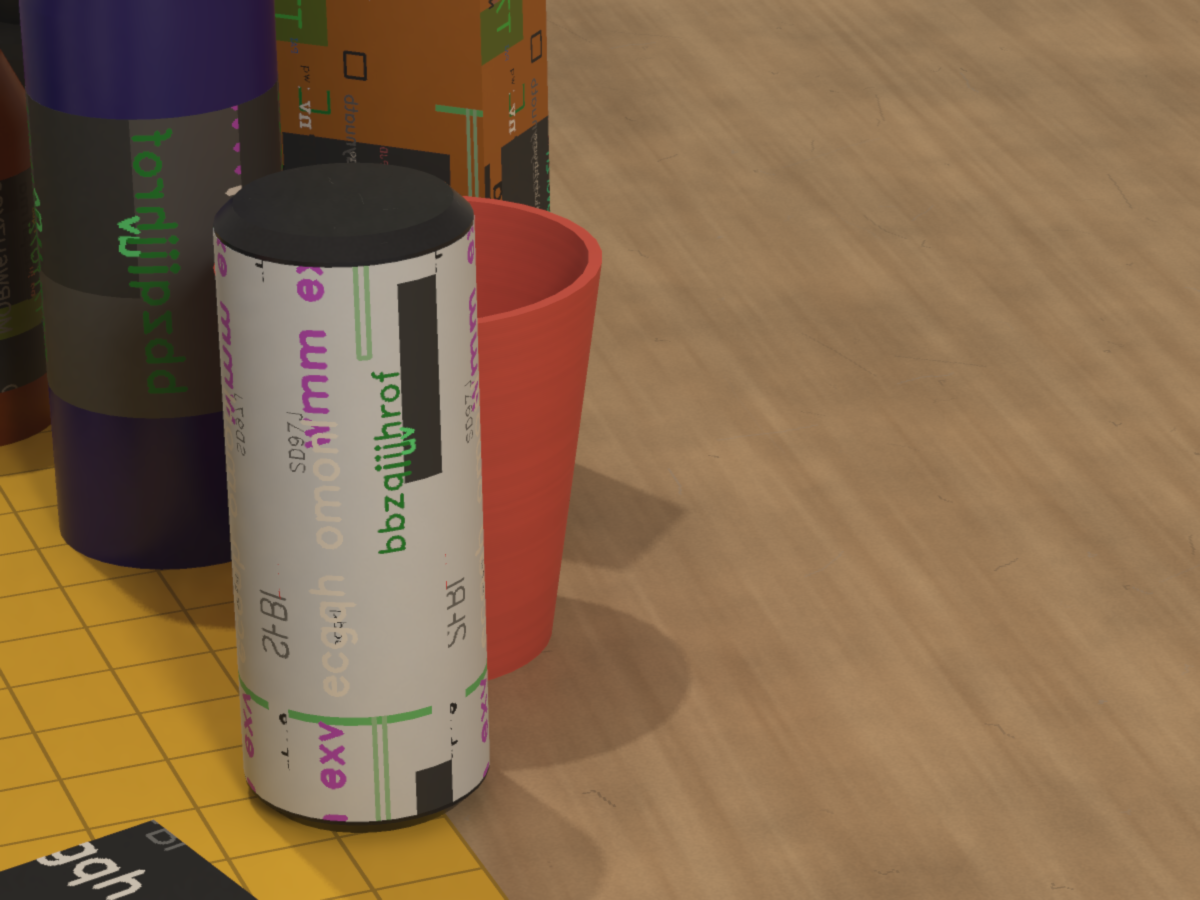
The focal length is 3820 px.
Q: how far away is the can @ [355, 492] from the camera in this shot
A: approximately 77.3 cm
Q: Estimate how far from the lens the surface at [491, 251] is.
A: approximately 89.6 cm
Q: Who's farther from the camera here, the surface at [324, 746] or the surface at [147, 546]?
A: the surface at [147, 546]
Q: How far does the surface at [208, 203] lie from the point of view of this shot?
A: approximately 89.7 cm
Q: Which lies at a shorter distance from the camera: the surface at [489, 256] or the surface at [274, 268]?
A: the surface at [274, 268]
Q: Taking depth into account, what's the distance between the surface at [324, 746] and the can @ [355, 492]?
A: approximately 5.9 cm
